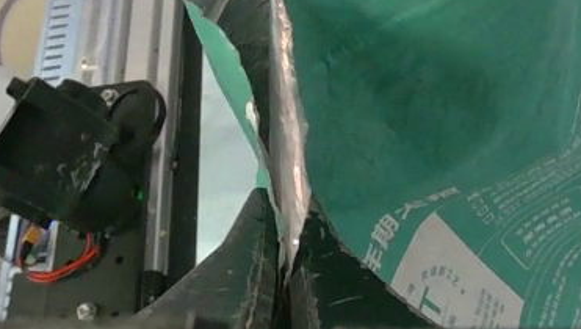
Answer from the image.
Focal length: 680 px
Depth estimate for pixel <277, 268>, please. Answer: 10.2 cm
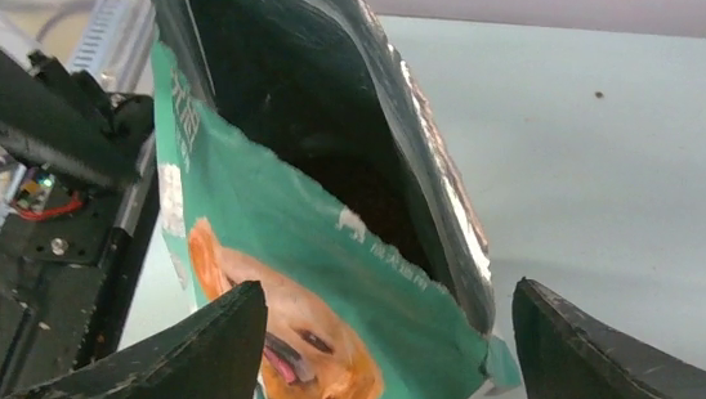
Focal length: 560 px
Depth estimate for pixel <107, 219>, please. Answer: 55.1 cm
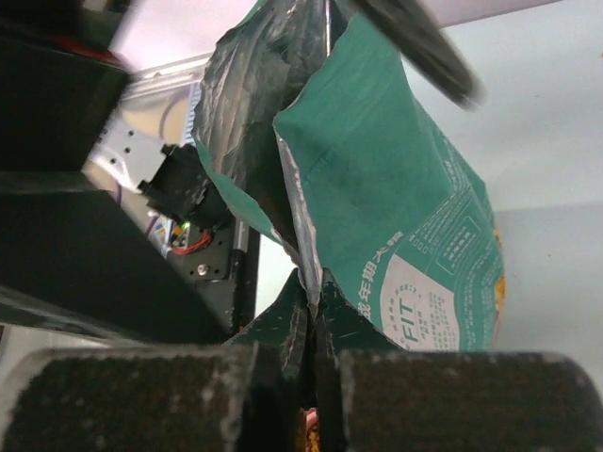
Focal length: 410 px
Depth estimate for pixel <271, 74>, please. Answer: 12.9 cm
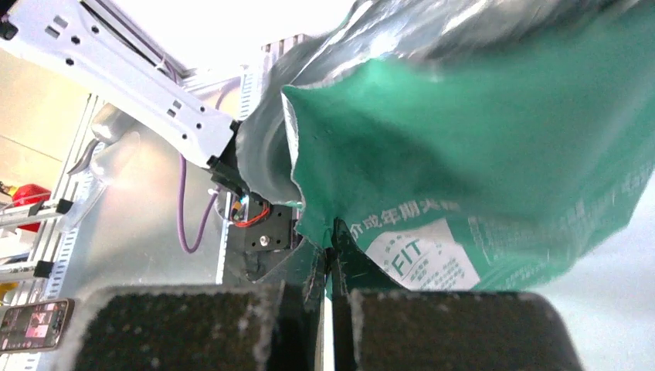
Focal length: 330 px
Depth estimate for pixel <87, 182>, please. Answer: 68.1 cm
